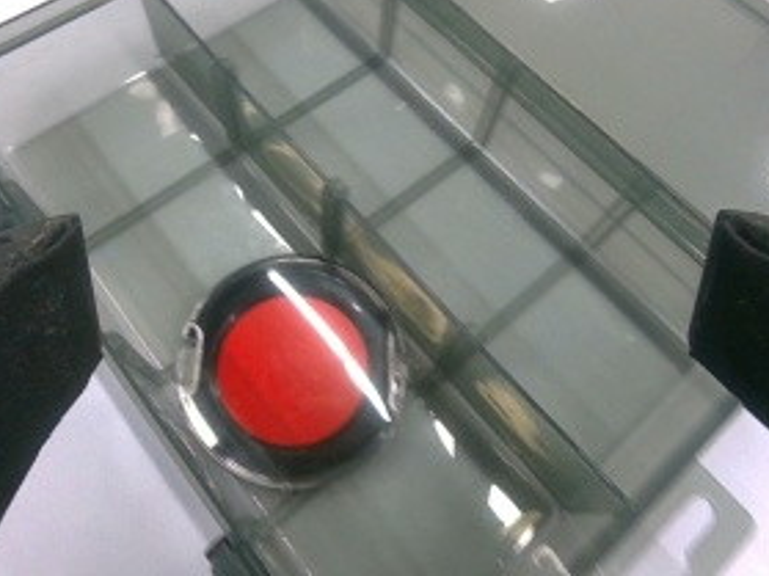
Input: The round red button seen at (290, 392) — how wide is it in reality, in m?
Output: I'd estimate 0.034 metres.
